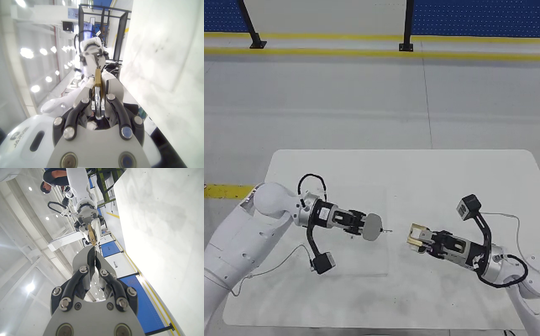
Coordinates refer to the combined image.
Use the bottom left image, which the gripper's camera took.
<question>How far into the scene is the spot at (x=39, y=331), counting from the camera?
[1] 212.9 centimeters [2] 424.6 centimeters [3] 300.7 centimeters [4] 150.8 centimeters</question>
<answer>1</answer>
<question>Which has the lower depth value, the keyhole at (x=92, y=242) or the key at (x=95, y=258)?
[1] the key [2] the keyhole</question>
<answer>1</answer>
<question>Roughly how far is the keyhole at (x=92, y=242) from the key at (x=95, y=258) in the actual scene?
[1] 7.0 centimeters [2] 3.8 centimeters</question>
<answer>1</answer>
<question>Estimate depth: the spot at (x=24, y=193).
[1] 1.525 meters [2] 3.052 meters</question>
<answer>2</answer>
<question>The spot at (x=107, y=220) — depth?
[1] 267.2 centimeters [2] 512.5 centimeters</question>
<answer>2</answer>
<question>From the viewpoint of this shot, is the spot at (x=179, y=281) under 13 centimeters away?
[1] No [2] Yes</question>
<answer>1</answer>
